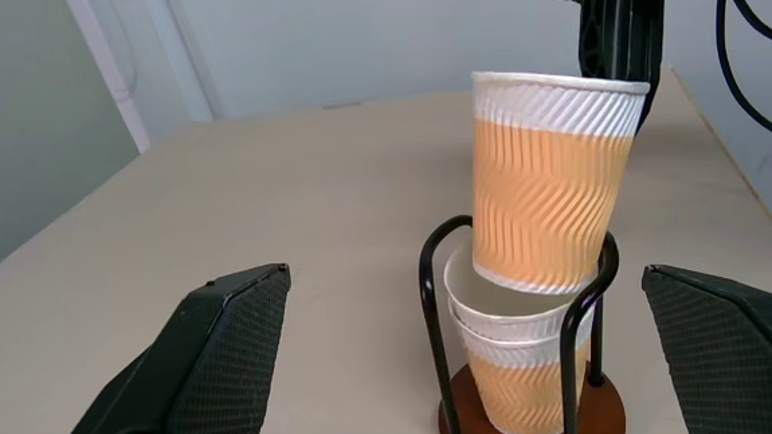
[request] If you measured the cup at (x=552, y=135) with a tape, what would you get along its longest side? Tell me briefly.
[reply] The estimate for the length of the cup at (x=552, y=135) is 3.4 inches.
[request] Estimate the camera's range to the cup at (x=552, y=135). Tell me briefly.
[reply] In this image, the depth of the cup at (x=552, y=135) is roughly 7.6 inches.
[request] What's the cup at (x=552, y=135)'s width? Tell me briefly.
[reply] The cup at (x=552, y=135) has a width of 2.3 inches.
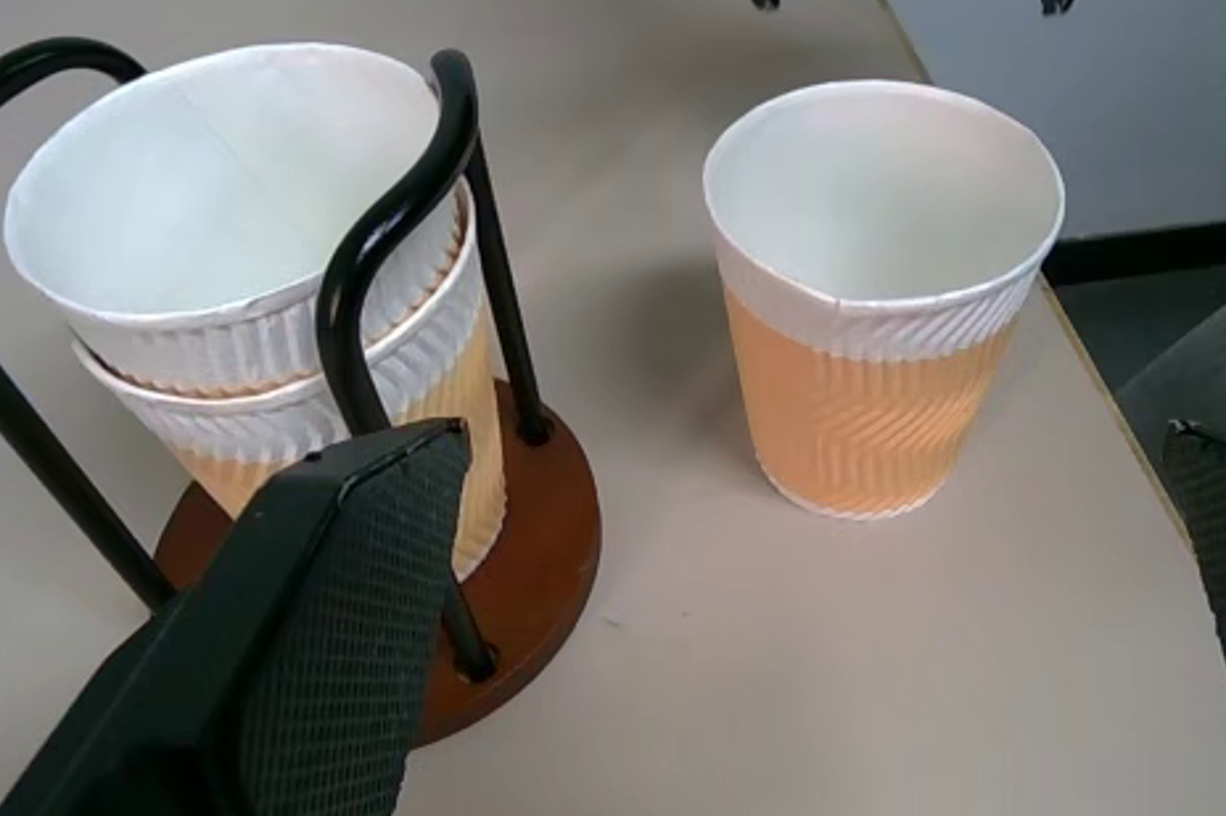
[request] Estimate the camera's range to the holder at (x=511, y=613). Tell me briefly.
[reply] In this image, the depth of the holder at (x=511, y=613) is roughly 8.9 inches.
